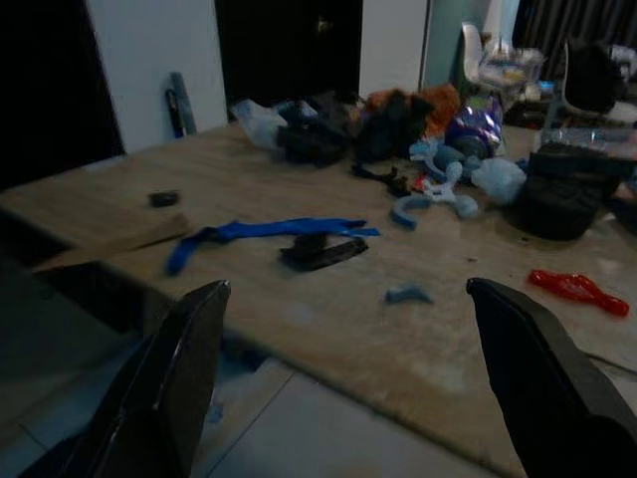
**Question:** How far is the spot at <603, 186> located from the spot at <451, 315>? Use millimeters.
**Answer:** About 261 mm.

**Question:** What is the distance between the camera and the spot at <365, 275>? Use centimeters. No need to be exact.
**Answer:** Approximately 31 cm.

